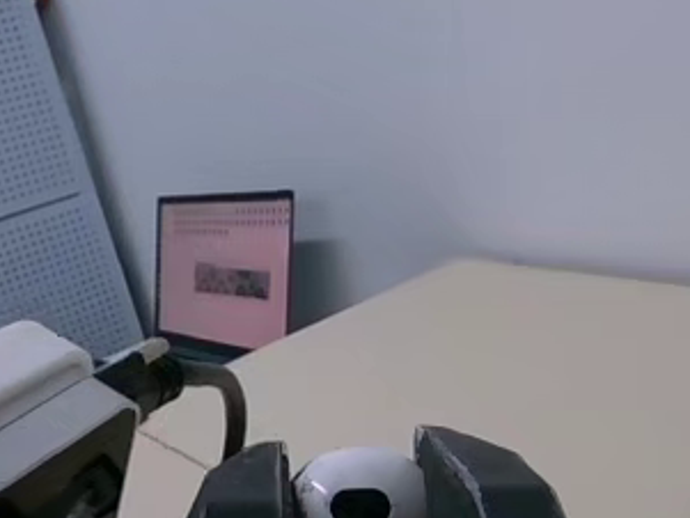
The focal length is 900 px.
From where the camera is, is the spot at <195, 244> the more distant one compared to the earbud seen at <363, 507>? Yes
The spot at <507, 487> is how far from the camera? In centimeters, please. Roughly 8.1 cm.
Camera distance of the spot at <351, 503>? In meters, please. 0.098 m from the camera.
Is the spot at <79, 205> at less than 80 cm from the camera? No
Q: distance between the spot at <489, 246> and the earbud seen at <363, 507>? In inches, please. ~33.8 in
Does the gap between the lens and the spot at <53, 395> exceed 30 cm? No
